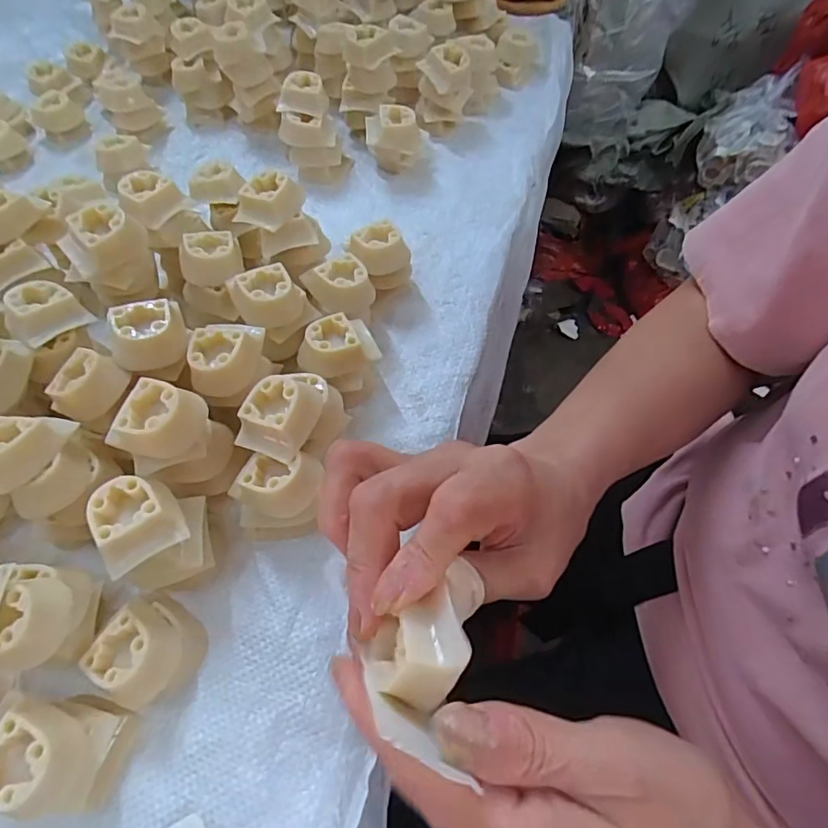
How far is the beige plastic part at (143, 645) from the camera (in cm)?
26.0
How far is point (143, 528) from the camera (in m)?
0.244
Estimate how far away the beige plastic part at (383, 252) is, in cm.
38.2
